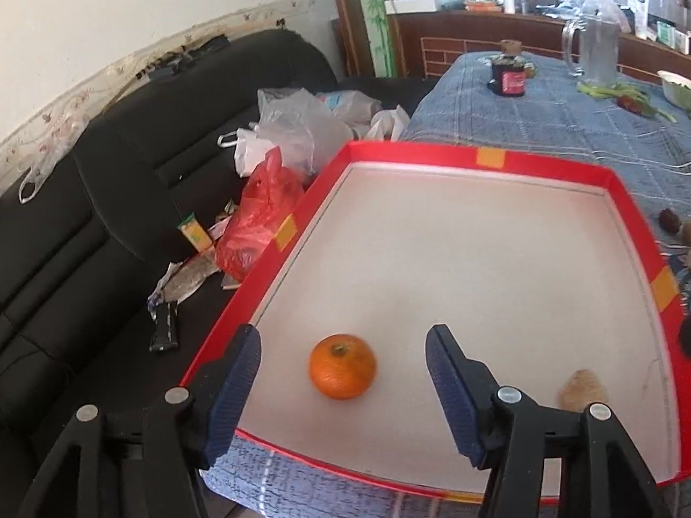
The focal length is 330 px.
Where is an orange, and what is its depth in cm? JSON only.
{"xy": [342, 364], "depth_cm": 13.2}
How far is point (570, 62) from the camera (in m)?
0.406
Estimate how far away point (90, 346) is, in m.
0.637
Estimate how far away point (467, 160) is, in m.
0.271
